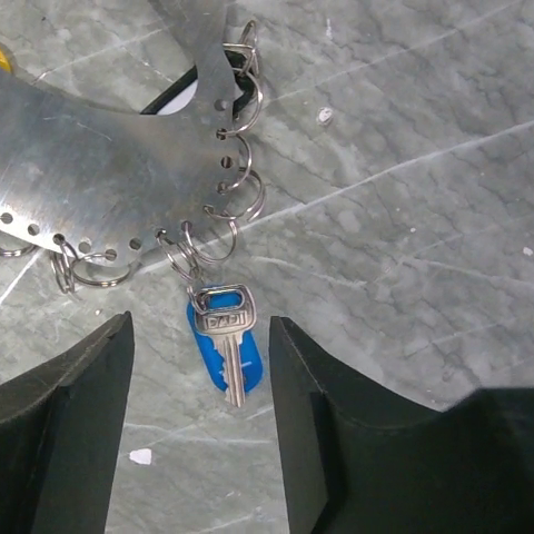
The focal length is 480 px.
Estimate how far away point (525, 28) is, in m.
0.170
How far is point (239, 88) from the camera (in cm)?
17.3
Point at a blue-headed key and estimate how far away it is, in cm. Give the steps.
Position in the image: (220, 317)
Edge pixels: (199, 349), (253, 342)
Span in pixels = sqrt((253 - 199)**2 + (349 - 342)**2) = 54 px
Real span ~ 2.2 cm
Distance from the camera = focal length * real span / span in pixels = 480 * 2.2 / 54 = 19.6 cm
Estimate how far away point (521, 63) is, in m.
0.173
